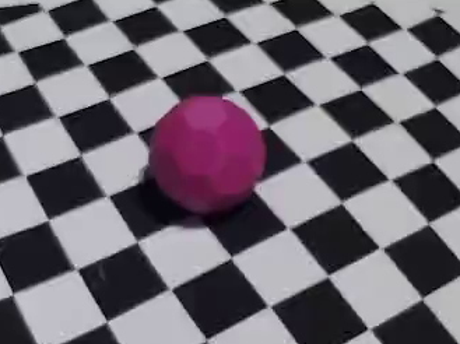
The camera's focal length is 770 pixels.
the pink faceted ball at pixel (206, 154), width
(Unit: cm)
3.2
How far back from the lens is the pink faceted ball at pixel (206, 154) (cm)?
20.8
